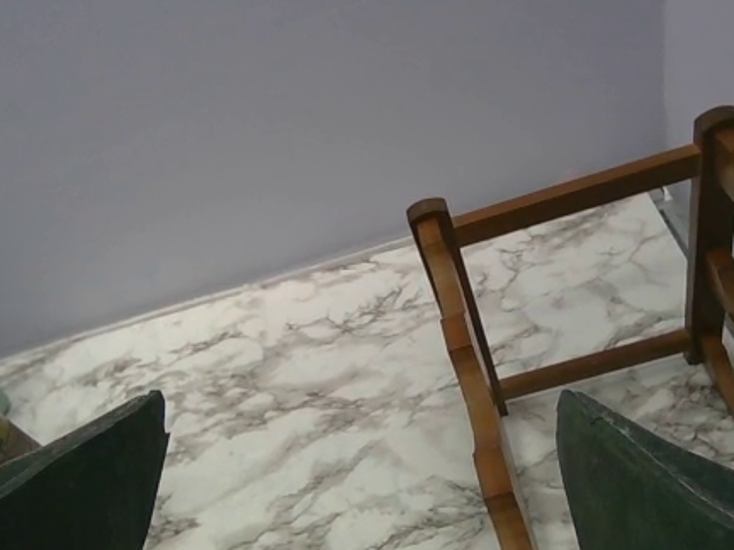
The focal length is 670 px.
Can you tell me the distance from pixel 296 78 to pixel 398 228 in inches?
9.43

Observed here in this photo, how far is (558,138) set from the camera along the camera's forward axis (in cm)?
80.7

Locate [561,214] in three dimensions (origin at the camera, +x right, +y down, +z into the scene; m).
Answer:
(0.138, -0.042, 0.472)

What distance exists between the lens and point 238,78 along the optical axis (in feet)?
2.380

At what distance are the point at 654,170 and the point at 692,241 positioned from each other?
89 millimetres

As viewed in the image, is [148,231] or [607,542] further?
[148,231]

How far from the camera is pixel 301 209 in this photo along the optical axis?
846 millimetres

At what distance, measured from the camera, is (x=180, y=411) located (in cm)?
78.2

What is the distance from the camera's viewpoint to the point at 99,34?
684mm

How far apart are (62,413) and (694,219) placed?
757 millimetres

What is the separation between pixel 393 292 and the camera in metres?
0.810

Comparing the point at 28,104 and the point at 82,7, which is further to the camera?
the point at 28,104

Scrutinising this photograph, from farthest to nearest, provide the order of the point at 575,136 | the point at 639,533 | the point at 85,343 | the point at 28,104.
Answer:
the point at 85,343 → the point at 575,136 → the point at 28,104 → the point at 639,533

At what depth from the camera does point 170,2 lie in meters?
0.668

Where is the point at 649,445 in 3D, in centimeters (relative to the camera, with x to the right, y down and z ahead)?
(4.5, 2.7, 10.4)

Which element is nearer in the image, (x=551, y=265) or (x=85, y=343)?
(x=551, y=265)

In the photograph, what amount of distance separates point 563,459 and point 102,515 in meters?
0.092

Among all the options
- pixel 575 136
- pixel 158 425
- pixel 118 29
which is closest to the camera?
pixel 158 425

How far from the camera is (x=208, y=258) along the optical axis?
2.911 ft

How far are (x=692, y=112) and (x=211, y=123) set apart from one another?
0.522 metres

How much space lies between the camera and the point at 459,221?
0.469 meters

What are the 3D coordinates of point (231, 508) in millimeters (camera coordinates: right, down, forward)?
(-138, 239, 667)

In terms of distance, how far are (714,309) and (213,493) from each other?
516 mm
